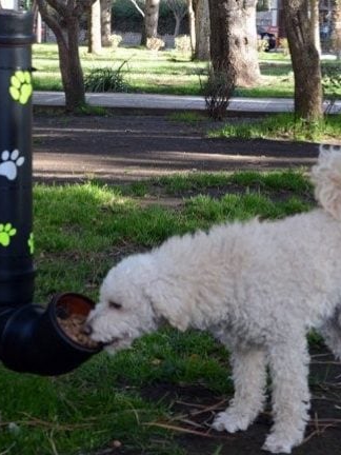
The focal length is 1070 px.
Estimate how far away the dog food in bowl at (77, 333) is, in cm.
393.0
